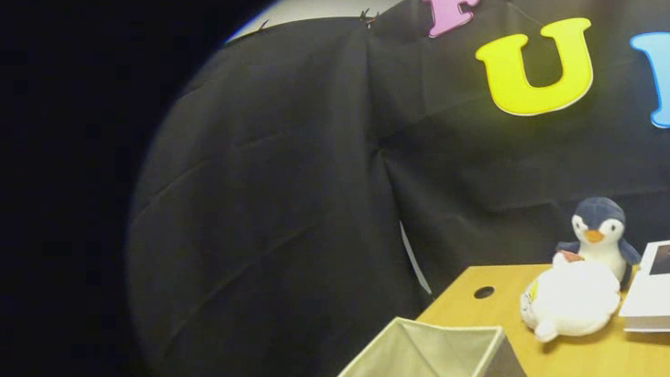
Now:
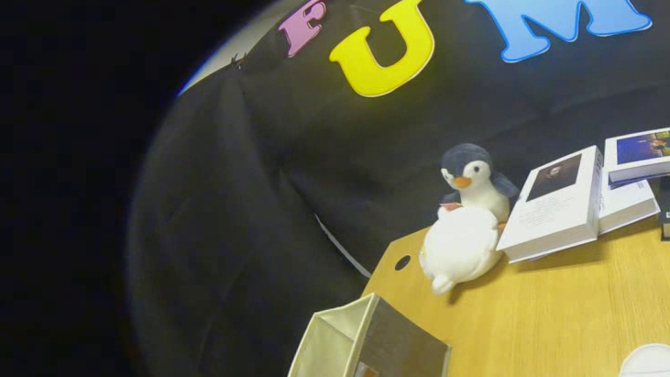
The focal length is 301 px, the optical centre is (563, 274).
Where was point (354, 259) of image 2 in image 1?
[419, 267]
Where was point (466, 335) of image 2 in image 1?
out of view
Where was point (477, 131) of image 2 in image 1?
[606, 185]
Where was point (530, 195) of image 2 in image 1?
[653, 269]
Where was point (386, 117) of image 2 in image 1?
[516, 139]
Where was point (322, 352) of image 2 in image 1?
[387, 362]
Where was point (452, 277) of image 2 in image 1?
[559, 328]
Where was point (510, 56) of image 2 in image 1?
[660, 120]
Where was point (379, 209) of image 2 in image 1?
[472, 230]
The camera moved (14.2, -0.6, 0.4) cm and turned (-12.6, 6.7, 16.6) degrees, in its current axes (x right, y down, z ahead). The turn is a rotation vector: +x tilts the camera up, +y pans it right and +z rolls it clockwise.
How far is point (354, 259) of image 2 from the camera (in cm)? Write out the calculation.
Same point in image 1: (419, 267)
Lens distortion: too large to triangulate
Depth: about 99.7 cm
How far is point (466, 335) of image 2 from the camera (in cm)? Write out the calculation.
Same point in image 1: out of view, so can't triangulate
Depth: about 45.0 cm
